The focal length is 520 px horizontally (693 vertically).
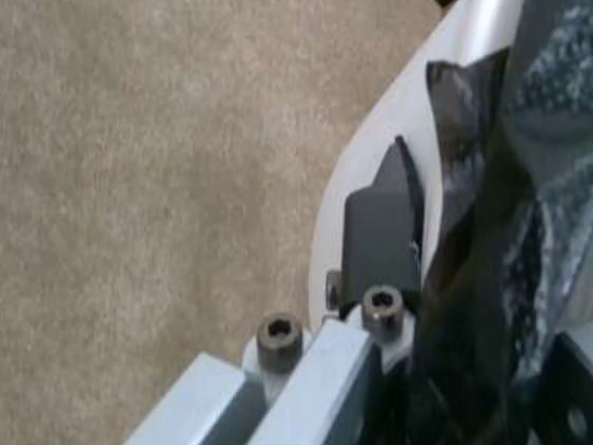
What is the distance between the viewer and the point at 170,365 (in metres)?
0.529

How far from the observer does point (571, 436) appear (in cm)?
8.2

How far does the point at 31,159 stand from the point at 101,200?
63 mm

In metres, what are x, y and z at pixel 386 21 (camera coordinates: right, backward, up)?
(0.151, -0.838, 0.252)

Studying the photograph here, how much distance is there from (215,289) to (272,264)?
0.252ft

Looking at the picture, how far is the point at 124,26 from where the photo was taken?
0.566 metres

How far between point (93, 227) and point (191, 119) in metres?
0.140

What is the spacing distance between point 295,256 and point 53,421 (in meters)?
0.281

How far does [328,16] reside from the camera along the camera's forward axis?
0.759m

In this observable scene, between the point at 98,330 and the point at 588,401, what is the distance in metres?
0.478

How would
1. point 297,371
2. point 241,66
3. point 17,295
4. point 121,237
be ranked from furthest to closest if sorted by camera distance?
point 241,66
point 121,237
point 17,295
point 297,371

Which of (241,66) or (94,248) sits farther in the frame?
(241,66)

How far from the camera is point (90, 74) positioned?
0.534m

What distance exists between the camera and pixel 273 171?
0.646 m

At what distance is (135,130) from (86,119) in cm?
4.6

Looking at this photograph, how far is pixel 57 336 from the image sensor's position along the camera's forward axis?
18.81 inches

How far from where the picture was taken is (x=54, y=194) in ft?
1.625

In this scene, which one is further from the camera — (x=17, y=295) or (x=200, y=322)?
(x=200, y=322)

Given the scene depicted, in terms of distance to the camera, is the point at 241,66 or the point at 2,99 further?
the point at 241,66

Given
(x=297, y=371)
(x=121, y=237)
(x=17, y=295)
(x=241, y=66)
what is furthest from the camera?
(x=241, y=66)

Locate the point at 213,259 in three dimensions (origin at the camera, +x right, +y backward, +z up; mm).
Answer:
(-86, -577, -29)

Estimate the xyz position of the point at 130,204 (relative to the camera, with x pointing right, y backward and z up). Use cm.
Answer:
(-16.0, -53.5, 1.5)

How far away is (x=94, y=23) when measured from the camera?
1.793 ft
